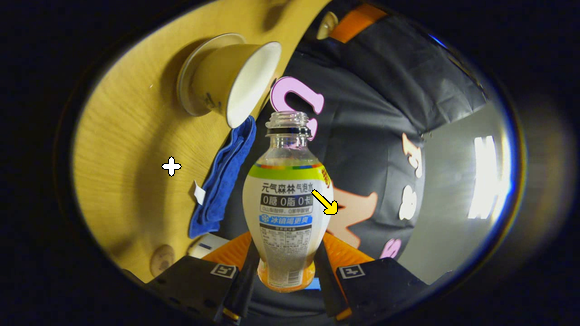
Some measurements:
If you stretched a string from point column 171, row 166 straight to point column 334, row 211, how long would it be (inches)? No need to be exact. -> 23
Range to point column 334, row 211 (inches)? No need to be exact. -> 22
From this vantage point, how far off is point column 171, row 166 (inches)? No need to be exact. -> 5
